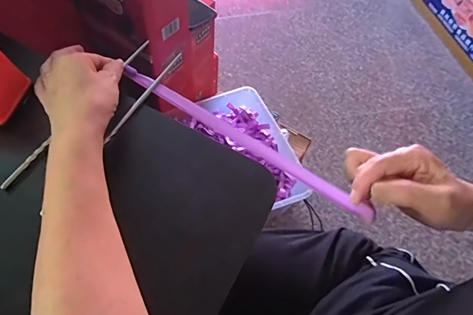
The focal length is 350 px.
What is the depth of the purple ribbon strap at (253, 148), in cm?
35.3
